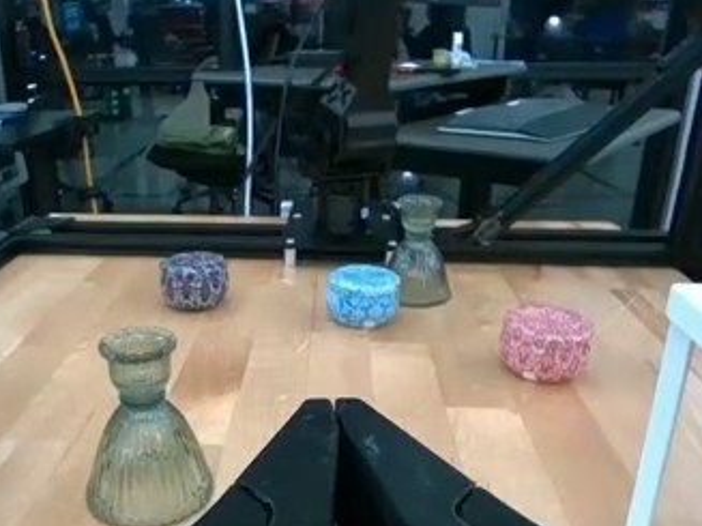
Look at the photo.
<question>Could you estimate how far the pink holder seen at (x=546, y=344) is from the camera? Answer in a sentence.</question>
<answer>The camera's distance to the pink holder seen at (x=546, y=344) comes out to 0.51m.</answer>
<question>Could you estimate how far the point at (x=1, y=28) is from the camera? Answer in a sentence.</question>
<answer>The camera's distance to the point at (x=1, y=28) comes out to 3.07m.</answer>
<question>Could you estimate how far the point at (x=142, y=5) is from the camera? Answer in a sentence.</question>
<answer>The camera's distance to the point at (x=142, y=5) comes out to 3.29m.</answer>
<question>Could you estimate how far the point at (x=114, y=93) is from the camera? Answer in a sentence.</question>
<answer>The camera's distance to the point at (x=114, y=93) comes out to 3.33m.</answer>
